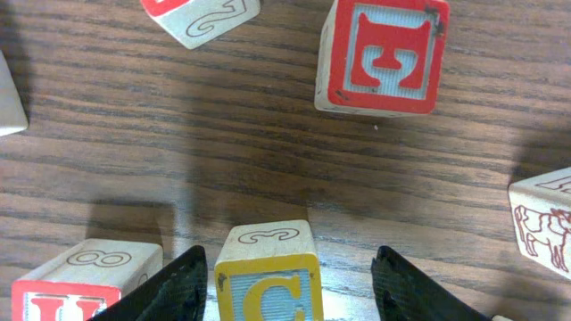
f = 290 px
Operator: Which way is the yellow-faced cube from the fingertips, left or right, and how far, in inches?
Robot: left: 0.2 inches
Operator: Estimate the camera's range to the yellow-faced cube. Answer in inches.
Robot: 3.2 inches
